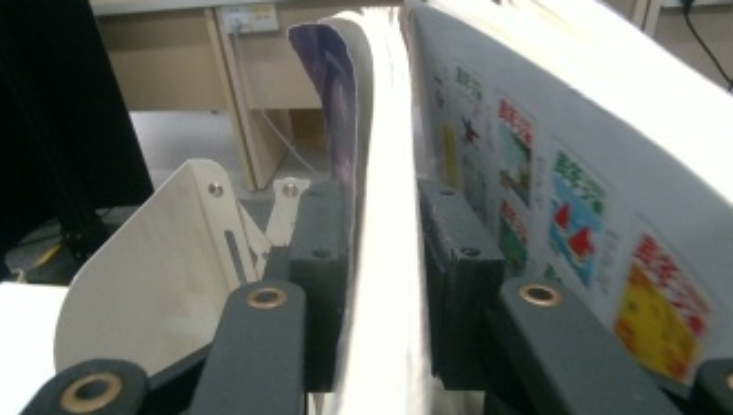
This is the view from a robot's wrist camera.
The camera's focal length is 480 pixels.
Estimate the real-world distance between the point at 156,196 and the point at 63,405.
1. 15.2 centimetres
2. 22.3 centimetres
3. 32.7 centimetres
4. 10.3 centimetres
2.
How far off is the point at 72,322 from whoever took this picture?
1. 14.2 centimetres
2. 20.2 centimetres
2.
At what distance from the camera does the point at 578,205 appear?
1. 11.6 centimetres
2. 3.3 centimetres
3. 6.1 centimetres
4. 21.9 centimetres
1.
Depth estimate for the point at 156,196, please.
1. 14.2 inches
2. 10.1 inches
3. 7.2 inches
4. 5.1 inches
2.
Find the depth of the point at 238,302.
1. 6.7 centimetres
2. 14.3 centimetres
1.
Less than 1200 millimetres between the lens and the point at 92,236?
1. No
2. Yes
1.
